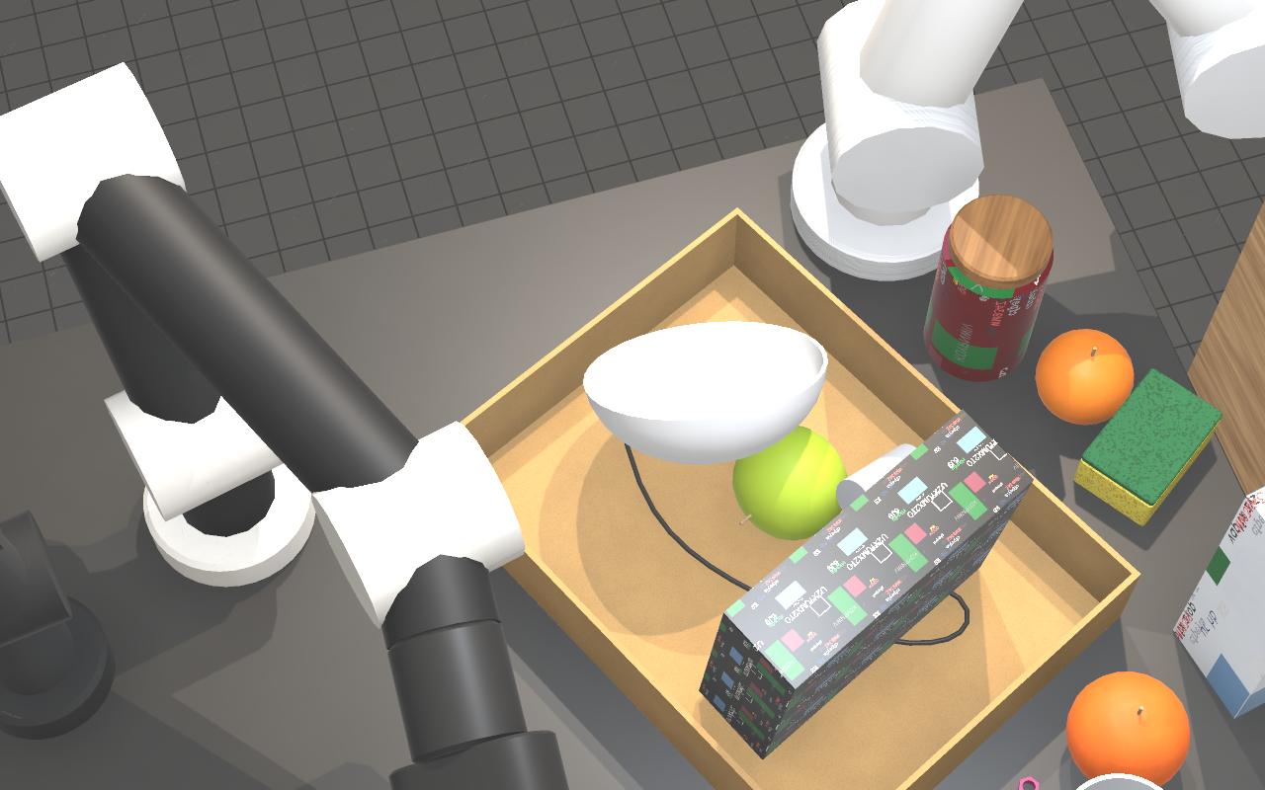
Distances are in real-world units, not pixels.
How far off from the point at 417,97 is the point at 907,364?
138.9cm

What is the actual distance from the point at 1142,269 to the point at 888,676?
1296 mm

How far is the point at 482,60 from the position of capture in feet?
9.444

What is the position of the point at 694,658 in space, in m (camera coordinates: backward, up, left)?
(-1.567, -0.185, -0.043)

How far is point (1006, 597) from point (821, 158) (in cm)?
37.6

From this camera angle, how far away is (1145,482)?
1588 millimetres

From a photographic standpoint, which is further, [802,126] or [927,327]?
[802,126]

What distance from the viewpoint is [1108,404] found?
1.611 metres

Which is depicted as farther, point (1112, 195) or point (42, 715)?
point (1112, 195)

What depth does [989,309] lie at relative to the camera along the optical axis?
1.574 meters

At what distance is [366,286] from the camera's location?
5.628 ft

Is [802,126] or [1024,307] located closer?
[1024,307]

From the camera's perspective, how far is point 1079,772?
152.9cm

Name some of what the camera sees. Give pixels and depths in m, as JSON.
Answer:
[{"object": "bowl", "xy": [707, 387], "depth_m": 1.620}, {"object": "jar", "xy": [988, 287], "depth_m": 1.558}]

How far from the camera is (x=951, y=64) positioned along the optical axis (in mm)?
1520

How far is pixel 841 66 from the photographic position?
5.269 feet

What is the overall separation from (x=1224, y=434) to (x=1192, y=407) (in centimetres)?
80.2

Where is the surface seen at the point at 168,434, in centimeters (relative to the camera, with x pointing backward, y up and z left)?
(-145.7, -2.6, 30.3)
